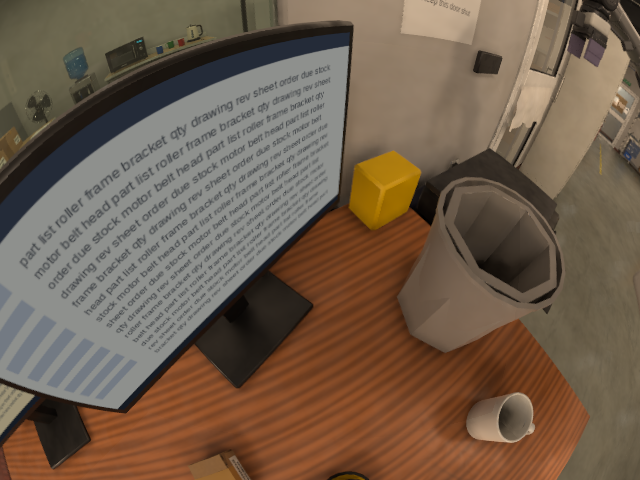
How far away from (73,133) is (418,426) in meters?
0.516

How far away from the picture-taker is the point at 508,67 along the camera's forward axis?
2.017ft

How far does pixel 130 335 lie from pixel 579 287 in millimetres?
2437

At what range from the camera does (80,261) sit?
0.371 feet

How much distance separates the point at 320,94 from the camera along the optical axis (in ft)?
0.753

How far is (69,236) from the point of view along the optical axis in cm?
10.1

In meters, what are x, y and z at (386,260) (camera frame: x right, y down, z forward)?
(0.136, 0.042, 0.508)

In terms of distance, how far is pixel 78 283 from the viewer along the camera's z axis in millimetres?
116

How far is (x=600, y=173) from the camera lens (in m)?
2.412

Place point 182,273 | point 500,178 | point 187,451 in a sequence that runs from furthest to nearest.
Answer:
point 500,178 > point 187,451 > point 182,273

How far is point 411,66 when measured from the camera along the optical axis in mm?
419

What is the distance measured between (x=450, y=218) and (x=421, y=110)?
1.325 feet

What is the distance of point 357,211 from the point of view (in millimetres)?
560

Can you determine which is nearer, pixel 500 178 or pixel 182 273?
pixel 182 273

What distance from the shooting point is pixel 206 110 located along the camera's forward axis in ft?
0.475

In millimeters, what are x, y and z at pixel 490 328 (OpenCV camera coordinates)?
(235, 122, 282)

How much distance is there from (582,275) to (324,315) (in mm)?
2304

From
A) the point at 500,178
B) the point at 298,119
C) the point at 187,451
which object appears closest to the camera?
the point at 298,119

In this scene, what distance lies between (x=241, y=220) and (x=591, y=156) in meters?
6.254

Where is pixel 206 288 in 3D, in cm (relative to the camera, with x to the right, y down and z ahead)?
(-11.8, 5.1, 24.5)

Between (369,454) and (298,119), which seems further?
(369,454)

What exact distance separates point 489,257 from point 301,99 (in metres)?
0.414

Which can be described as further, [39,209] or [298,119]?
[298,119]
